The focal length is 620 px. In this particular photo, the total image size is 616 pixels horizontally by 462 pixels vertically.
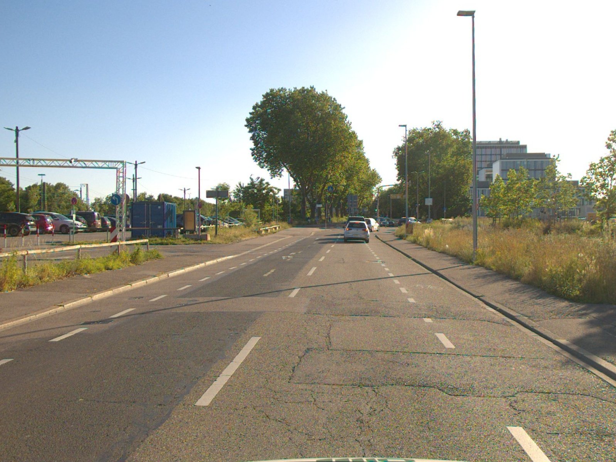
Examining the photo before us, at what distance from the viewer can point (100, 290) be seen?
44.5ft

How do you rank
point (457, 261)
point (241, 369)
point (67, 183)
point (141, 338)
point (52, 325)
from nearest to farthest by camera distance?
point (241, 369), point (141, 338), point (52, 325), point (457, 261), point (67, 183)

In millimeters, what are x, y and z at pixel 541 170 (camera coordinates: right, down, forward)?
(15612, -3871, 41061)

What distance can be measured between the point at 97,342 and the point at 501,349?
492 cm

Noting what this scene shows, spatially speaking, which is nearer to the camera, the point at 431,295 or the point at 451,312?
the point at 451,312

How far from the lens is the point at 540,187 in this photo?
41.4 m

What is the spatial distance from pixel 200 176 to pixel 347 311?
101 ft

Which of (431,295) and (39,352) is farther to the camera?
(431,295)

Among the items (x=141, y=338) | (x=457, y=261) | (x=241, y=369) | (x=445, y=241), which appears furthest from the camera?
(x=445, y=241)

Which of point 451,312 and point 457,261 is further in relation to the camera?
point 457,261

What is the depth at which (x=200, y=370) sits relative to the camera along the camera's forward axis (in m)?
6.22

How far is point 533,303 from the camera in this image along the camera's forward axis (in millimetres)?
11109

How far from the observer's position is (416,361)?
660cm

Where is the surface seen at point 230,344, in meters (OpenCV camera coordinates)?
(-0.94, 1.32, 7.62)

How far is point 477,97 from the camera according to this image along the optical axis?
72.3 ft

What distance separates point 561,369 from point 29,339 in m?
6.49

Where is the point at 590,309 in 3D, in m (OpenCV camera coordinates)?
(4.76, 1.26, 10.28)

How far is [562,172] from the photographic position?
136 feet

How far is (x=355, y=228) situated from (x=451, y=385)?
37.0 metres

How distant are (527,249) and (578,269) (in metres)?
2.98

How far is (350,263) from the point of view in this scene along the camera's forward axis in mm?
20002

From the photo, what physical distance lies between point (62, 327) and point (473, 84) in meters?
17.2

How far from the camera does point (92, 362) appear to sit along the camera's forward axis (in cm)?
676
